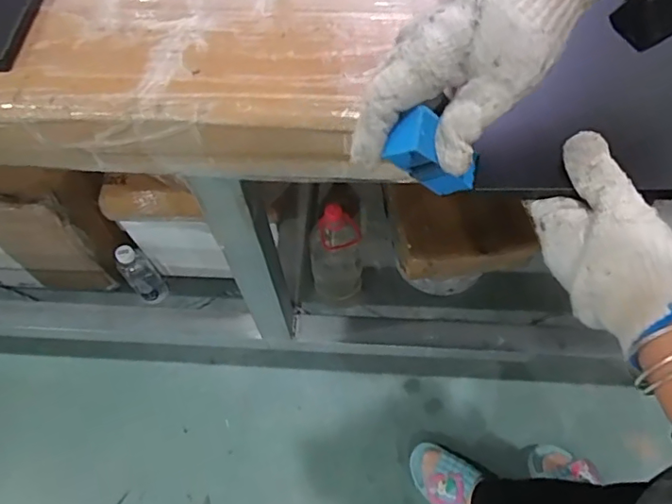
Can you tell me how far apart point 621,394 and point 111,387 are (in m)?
1.02

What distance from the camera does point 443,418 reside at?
1064 millimetres

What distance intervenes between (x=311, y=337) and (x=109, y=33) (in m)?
0.57

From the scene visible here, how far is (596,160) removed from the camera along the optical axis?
330mm

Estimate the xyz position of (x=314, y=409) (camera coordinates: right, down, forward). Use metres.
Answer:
(-0.042, 0.314, 1.075)

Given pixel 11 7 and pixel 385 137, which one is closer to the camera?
pixel 385 137

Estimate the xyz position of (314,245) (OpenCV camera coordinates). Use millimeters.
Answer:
(-42, -12, 1067)

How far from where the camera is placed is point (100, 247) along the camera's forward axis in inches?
42.58

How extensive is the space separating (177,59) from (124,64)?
1.65 inches

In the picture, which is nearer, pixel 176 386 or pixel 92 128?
pixel 92 128

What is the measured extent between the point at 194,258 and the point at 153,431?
1.178 ft

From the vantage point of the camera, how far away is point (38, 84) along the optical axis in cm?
41.9

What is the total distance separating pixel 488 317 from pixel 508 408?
0.656ft

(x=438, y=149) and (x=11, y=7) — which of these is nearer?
(x=438, y=149)

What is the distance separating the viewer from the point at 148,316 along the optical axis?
0.91m

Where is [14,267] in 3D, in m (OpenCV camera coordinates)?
(-0.699, 0.034, 1.171)

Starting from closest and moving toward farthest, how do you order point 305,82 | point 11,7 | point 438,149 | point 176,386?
1. point 438,149
2. point 305,82
3. point 11,7
4. point 176,386

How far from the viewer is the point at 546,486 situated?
0.84 meters

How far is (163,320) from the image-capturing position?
0.90 metres

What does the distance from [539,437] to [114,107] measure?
0.95 m

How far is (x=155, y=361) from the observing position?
1.15 m

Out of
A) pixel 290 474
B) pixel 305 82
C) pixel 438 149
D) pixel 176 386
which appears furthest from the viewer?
pixel 176 386

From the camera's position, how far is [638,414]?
3.300ft
